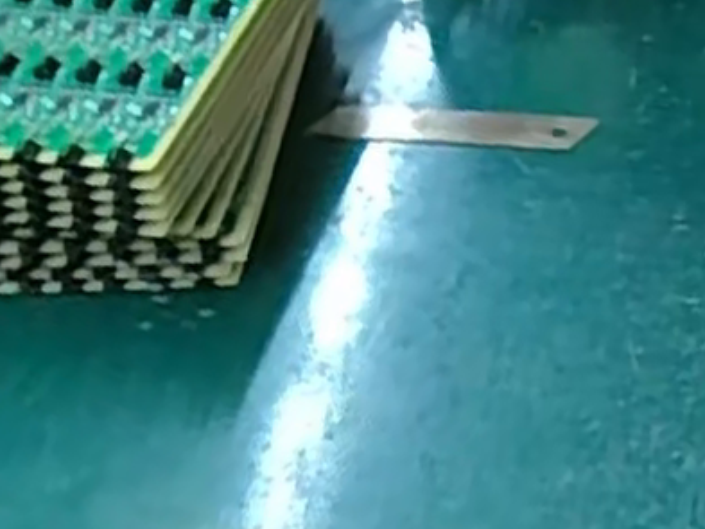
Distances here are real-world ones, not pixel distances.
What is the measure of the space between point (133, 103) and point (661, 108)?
0.179 m

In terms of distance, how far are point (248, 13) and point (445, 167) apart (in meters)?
0.083

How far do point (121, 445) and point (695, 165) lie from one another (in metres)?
0.199

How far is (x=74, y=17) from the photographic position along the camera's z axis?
0.419m

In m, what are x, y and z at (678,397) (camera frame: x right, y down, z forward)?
(0.091, 0.038, 0.346)

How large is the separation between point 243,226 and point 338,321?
4.3 centimetres

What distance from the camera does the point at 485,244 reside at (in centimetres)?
40.1

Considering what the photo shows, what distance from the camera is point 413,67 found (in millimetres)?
470

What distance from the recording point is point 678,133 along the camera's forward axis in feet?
1.390

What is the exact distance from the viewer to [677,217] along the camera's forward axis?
0.395 m

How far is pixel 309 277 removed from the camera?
406 millimetres

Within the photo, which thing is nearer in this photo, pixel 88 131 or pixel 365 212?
pixel 88 131

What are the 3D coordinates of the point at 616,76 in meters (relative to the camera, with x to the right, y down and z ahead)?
(0.098, -0.070, 0.457)

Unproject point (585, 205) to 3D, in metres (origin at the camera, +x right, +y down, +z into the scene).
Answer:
(0.076, -0.019, 0.406)

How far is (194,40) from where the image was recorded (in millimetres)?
399

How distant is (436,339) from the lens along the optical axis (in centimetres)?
37.8

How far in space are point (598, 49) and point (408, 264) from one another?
0.431 ft

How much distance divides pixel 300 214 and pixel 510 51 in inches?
4.38

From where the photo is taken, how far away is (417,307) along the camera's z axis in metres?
0.388
